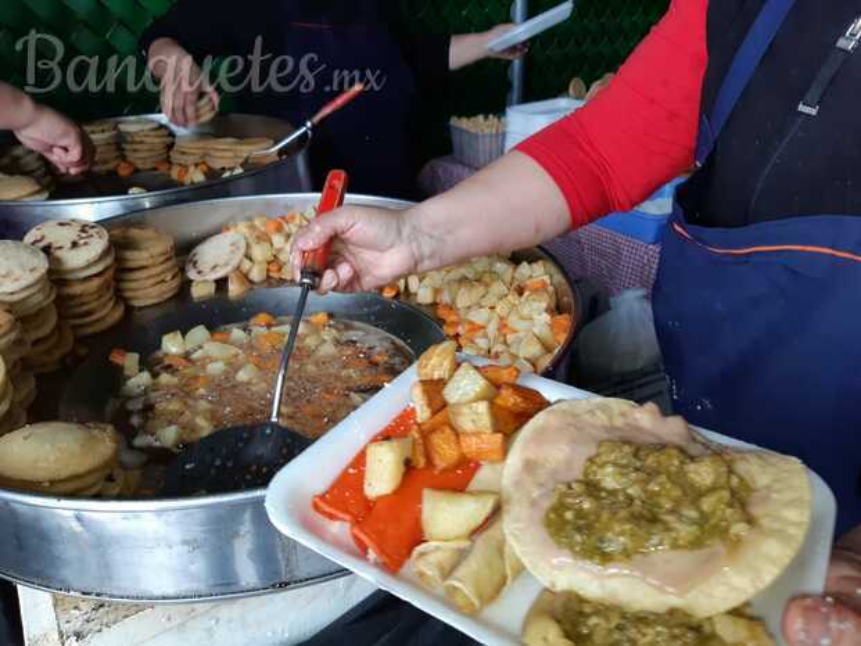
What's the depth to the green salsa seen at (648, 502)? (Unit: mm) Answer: 485 mm.
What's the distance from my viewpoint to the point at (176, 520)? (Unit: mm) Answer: 561 mm.
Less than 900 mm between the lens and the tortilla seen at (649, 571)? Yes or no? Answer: Yes.
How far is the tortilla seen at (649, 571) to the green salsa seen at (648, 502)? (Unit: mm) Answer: 33 mm.
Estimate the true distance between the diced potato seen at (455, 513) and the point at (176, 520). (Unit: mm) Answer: 143 mm.
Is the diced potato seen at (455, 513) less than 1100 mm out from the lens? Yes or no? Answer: Yes.
